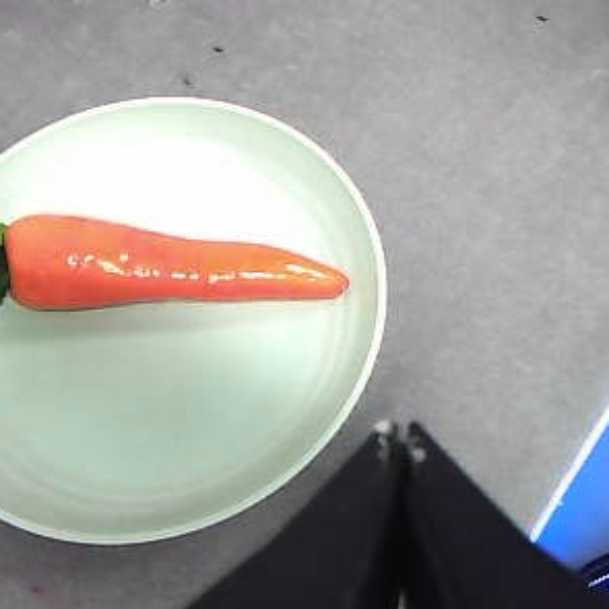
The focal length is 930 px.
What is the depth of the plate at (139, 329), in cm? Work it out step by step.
True span: about 19.7 cm
Opposite edges: (27, 529), (259, 115)
Span in the image = sqrt((259 - 27)^2 + (529 - 115)^2) = 475 px
Distance from the camera = focal length * true span / span in the image = 930 * 19.7 / 475 = 38.6 cm
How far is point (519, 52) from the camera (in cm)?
46.6
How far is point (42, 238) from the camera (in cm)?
37.9
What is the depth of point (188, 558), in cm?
36.4
